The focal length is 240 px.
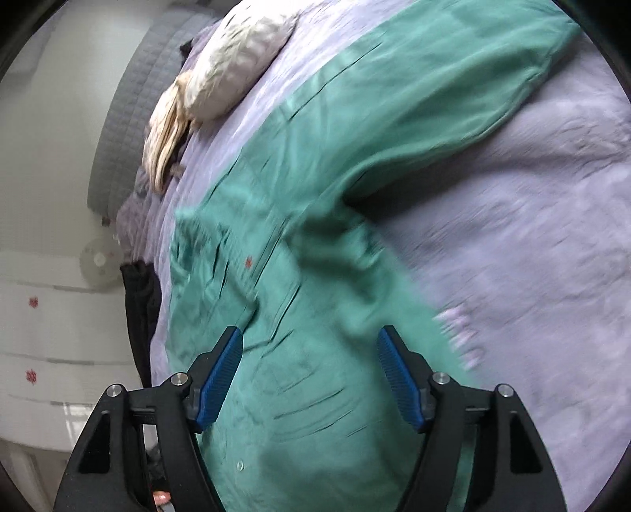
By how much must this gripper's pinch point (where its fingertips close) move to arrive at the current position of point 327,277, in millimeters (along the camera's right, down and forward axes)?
(11, -28, 41)

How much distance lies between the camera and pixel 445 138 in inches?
4.49

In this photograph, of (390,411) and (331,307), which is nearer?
(390,411)

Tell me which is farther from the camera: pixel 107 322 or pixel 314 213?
pixel 107 322

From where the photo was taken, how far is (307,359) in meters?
0.185

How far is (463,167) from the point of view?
4.69 inches

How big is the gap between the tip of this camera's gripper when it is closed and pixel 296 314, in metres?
0.073

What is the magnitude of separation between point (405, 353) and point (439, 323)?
0.042m

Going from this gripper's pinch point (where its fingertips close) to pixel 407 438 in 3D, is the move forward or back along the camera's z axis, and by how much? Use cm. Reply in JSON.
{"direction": "back", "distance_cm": 2.8}

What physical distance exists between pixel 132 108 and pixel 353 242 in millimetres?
1624

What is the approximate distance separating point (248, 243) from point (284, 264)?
0.207ft

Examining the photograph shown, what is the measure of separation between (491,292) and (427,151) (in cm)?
8.9

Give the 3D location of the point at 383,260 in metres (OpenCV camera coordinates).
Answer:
(0.045, -0.004, 0.143)

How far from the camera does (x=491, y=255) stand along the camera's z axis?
4.08 inches

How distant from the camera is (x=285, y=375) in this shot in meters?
0.201

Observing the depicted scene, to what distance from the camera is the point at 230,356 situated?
0.316 feet

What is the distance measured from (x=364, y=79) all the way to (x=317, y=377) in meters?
0.253

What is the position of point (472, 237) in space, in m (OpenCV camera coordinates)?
(0.093, -0.016, 0.115)

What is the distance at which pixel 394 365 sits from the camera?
88 millimetres

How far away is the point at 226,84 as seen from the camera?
0.334m

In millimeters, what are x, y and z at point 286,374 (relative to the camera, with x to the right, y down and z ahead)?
(-21, 96, 200)

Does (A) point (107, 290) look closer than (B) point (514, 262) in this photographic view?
No

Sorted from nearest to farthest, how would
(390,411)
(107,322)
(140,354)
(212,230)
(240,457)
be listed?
(390,411) → (240,457) → (212,230) → (140,354) → (107,322)

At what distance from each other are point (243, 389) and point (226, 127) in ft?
1.490

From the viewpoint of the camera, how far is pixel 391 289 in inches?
5.33

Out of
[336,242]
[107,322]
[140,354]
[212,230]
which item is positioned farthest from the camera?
[107,322]

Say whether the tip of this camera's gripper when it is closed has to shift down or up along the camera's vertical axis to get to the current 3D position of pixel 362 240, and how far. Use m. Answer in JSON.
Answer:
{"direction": "up", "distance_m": 0.053}
